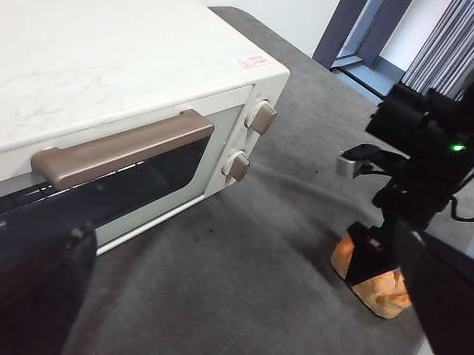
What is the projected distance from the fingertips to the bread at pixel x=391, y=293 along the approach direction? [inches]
Approx. 11.2 in.
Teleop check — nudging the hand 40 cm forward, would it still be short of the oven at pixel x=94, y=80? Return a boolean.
False
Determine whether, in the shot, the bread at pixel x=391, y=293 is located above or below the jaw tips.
In the shot, the bread at pixel x=391, y=293 is below the jaw tips.
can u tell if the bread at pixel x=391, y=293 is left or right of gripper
Should be right.
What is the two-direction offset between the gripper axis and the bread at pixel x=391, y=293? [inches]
Move 6.5 in to the right and 10.6 in down.
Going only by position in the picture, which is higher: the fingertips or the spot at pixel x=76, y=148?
In the picture, the spot at pixel x=76, y=148 appears higher than the fingertips.
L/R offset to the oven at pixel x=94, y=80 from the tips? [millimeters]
Close to 112 mm to the left.
